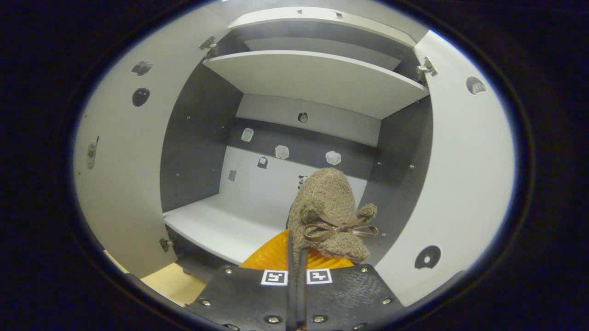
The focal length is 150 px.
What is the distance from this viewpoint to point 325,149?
0.439m

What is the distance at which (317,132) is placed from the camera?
0.439m

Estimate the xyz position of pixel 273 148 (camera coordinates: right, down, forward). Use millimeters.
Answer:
(-69, -72, 458)

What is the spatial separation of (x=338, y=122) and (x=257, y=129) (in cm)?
26.3

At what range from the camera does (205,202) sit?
388 mm

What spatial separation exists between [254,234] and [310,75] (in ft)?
1.423

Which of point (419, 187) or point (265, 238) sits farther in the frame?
point (265, 238)

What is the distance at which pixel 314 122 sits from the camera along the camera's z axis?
438 mm

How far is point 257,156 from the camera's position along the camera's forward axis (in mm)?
466

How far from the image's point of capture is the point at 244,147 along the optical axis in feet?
1.539

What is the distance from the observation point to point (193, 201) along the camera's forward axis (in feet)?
1.161

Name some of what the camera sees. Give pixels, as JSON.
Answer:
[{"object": "brown slipper", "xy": [329, 214]}]

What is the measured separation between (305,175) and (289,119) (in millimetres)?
208

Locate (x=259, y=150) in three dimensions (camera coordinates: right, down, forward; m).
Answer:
(-0.116, -0.067, 0.464)

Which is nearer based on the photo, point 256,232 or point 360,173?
point 256,232

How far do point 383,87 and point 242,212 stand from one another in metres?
0.515

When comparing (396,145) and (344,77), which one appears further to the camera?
(396,145)

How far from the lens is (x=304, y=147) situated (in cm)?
44.7
